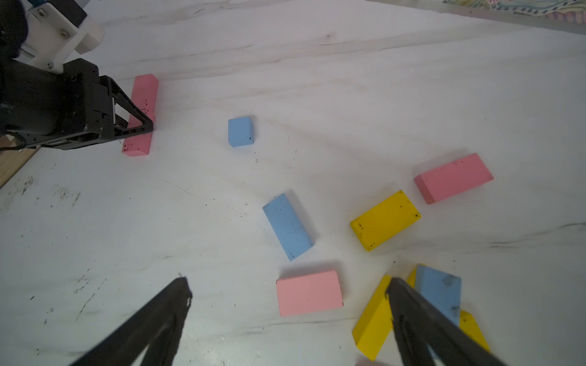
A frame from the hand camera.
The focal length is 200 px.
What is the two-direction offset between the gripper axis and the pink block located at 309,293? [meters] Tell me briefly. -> Go 0.022 m to the right and 0.092 m down.
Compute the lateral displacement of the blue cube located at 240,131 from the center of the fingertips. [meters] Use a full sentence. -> Centering the tool tip on the blue cube located at 240,131 calls for a sideways translation of 0.060 m to the left.
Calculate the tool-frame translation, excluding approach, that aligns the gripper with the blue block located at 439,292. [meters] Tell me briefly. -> You'd move 0.124 m to the right and 0.066 m down.
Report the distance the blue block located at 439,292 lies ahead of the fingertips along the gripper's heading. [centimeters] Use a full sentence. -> Moving straight along its axis, the tool tip reaches the level of the blue block located at 439,292 after 4.8 cm.
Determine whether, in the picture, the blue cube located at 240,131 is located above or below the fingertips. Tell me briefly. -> In the picture, the blue cube located at 240,131 is above the fingertips.
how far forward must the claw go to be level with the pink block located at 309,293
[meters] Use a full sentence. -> The fingertips would come level with the pink block located at 309,293 after a forward move of 0.065 m.
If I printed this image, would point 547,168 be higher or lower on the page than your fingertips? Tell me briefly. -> In the image, point 547,168 appears higher than the fingertips.
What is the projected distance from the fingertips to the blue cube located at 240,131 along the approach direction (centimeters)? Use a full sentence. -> In the gripper's forward direction, the gap from the tips to the blue cube located at 240,131 measures 19.1 cm.
